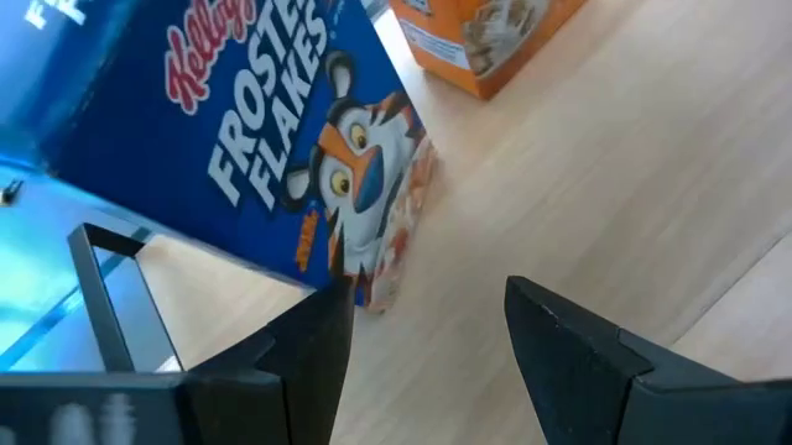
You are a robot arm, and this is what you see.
gripper to the box located at (215, 113): go left or go right?
Answer: Easy: left.
My camera shows the box located at (215, 113); should I move up or down in this frame to point straight at it?
Answer: I'd say up.
Tell me the distance from the viewpoint to the box located at (215, 113).
Answer: Its depth is about 7.3 cm.
